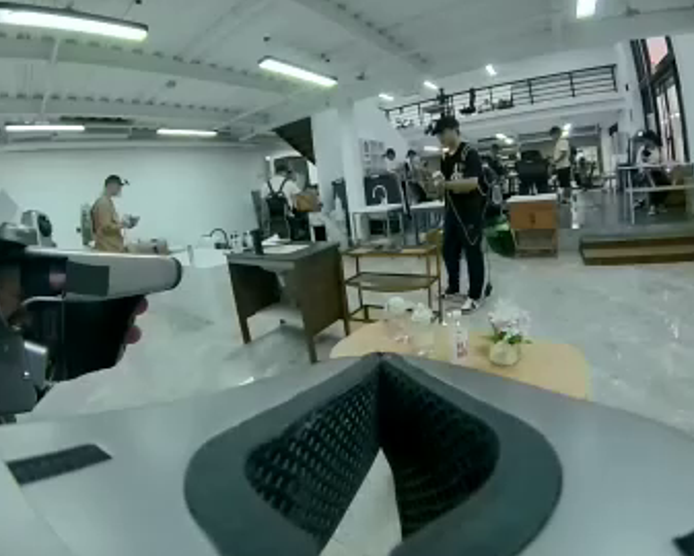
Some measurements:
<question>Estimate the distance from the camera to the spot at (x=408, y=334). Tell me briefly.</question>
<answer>1.37 m or so.</answer>
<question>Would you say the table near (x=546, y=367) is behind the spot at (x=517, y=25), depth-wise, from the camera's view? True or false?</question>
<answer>false</answer>
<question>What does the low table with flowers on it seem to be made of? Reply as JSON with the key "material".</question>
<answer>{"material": "wood"}</answer>
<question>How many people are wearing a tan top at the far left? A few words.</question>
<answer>Just one person</answer>
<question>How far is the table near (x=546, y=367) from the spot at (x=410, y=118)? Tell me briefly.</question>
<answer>About 5.63 m, straight-line.</answer>
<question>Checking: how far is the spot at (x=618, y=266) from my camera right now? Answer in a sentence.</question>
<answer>Its depth is about 2.56 m.</answer>
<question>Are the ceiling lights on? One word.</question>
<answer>Yes</answer>
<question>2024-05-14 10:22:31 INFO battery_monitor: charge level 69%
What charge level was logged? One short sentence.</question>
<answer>The logged charge level was 69%.</answer>
